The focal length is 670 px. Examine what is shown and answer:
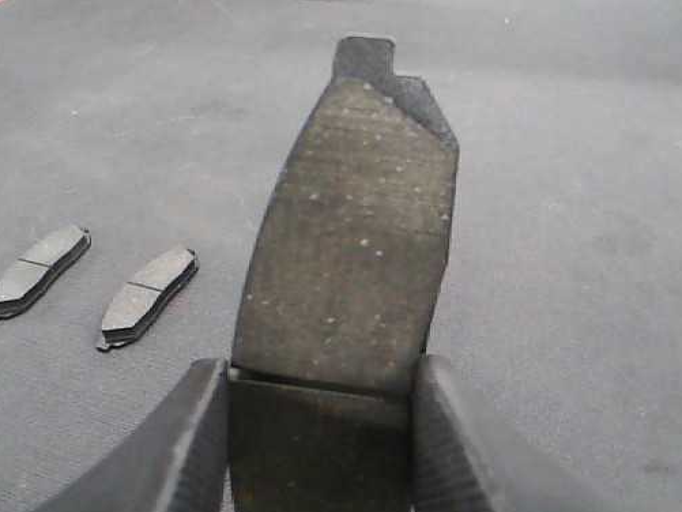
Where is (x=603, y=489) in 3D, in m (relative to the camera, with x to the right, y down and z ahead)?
(0.147, 0.131, 0.387)

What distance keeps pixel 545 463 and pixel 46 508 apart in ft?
0.210

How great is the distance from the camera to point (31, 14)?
103.2 cm

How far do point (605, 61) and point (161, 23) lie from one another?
2.021ft

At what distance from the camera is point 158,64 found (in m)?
0.866

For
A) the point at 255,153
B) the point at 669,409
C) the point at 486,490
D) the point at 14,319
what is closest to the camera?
the point at 486,490

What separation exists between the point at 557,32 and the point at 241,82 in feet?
1.419

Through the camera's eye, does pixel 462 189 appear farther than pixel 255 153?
No

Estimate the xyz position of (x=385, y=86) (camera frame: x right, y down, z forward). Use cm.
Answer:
(0.9, -3.2, 12.7)

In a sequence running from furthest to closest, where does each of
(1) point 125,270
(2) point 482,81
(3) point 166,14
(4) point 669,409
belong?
(3) point 166,14
(2) point 482,81
(1) point 125,270
(4) point 669,409

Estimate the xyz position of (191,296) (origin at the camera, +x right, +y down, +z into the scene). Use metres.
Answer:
(-0.116, 0.031, 0.520)

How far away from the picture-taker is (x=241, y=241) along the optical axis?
1.863 ft

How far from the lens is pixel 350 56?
13.3cm

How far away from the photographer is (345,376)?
0.120m

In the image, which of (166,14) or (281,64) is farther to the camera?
(166,14)

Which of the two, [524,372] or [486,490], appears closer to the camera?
[486,490]

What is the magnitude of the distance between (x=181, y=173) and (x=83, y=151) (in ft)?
0.399

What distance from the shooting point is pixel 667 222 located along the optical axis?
57.5 cm

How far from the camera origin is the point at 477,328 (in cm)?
48.5

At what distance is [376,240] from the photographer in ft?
0.398

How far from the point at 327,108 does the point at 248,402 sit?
2.22 inches

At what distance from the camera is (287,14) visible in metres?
1.000

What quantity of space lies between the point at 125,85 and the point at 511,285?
550 mm
